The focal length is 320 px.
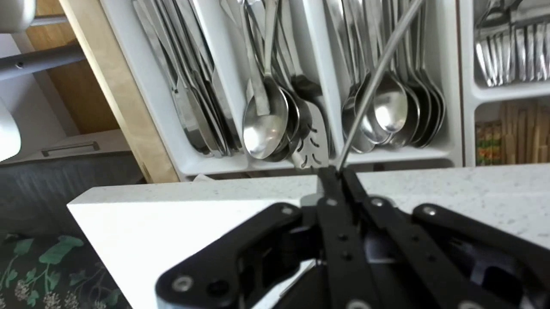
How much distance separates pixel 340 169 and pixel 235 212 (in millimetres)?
155

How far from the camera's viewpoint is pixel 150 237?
0.364 meters

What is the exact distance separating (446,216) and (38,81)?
2002 millimetres

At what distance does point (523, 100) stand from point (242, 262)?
0.333m

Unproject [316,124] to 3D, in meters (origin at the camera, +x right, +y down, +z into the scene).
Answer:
(0.046, -0.037, 0.367)

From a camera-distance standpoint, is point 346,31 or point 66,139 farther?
point 66,139

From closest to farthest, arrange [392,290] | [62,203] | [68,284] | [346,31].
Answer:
1. [392,290]
2. [346,31]
3. [68,284]
4. [62,203]

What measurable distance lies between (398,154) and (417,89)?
0.071 meters

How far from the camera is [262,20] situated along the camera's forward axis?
34.6cm

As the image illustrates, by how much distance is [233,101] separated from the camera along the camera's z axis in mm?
382

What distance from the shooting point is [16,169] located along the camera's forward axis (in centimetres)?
118.8

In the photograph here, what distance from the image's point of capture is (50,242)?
125.8cm

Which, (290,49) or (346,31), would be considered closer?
(346,31)

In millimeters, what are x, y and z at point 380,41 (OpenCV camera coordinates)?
(103, -115, 316)

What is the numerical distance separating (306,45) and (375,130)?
122 millimetres

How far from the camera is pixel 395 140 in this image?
13.42 inches

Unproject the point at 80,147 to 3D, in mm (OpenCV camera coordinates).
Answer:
(-765, -33, 1229)

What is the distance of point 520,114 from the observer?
309 millimetres

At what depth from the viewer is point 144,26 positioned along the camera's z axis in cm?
40.5

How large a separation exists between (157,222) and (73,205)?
5.04 inches

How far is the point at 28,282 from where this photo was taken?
3.595ft

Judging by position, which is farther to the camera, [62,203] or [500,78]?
[62,203]

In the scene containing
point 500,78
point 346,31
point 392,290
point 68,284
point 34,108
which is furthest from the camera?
point 34,108
